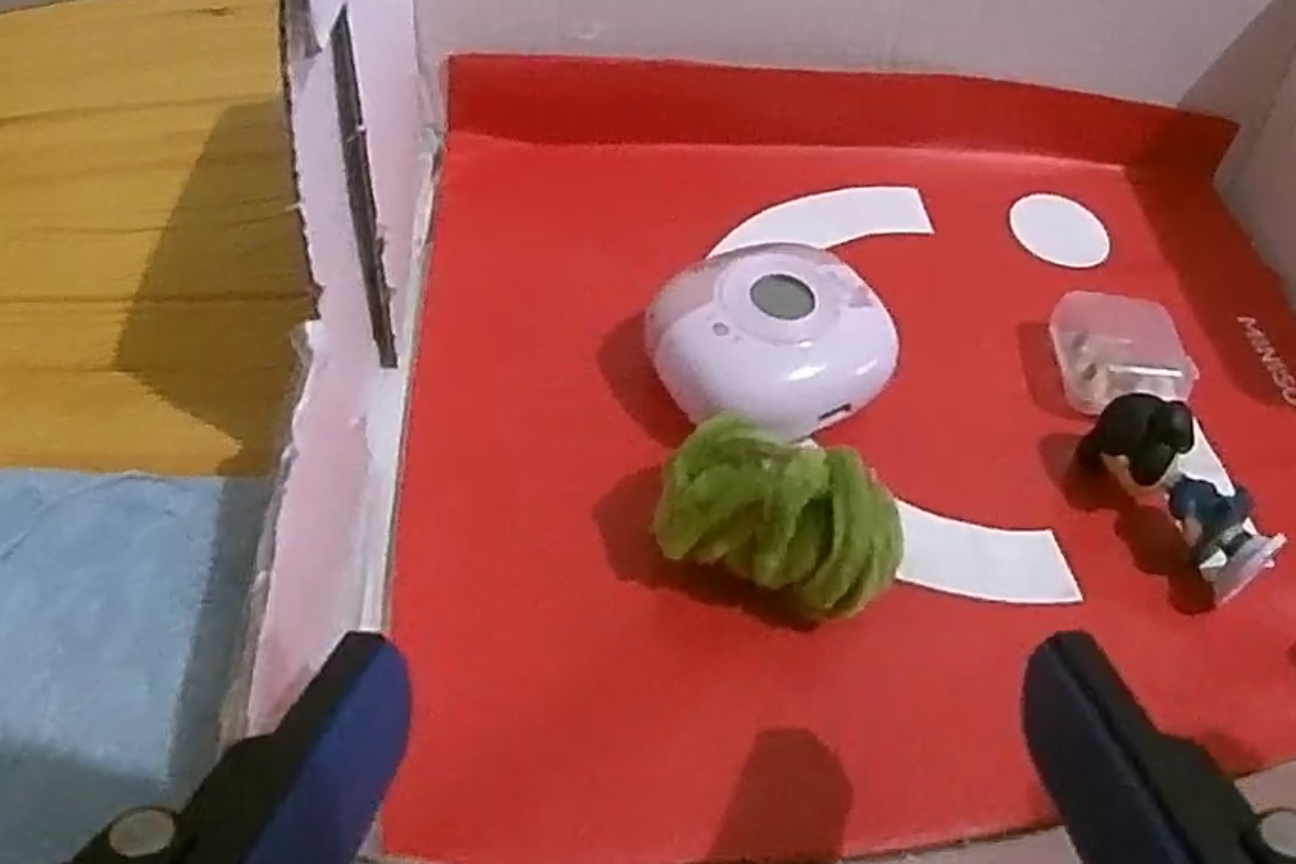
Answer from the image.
In the camera image, is it false that the green fuzzy toy isn't on the dark-haired figurine's left?
Yes.
To place a cup beside the green fuzzy toy on the side away from the dark-haired figurine, should it go left or right of the green fuzzy toy in the image?
Left.
